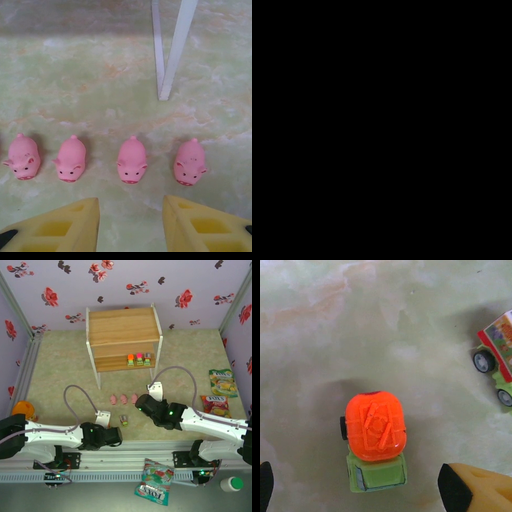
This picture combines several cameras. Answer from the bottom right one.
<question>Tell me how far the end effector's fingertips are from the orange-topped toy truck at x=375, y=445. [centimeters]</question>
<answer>1.2 centimeters</answer>
